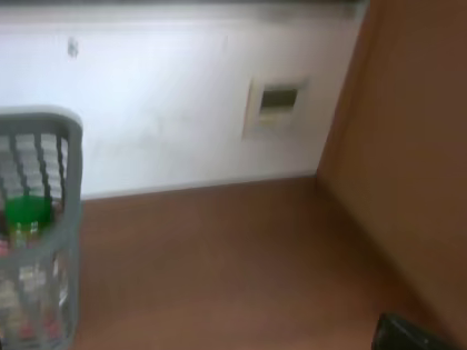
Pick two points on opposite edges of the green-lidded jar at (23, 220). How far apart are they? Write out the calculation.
Real span ≈ 7.0 cm
Endpoints: (6, 224), (51, 216)
Apparent span = √((51 − 6)² + (224 − 216)²) = 46 px
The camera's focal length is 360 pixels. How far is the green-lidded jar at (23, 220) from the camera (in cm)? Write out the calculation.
Distance = focal length × real span / apparent span = 360 × 7.0 / 46 = 54.8 cm
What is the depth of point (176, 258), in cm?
70.7
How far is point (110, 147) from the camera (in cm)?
75.7
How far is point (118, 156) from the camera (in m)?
0.78
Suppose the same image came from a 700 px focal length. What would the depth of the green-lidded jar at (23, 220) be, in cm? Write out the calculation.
Distance = focal length × real span / apparent span = 700 × 7.0 / 46 = 106.5 cm
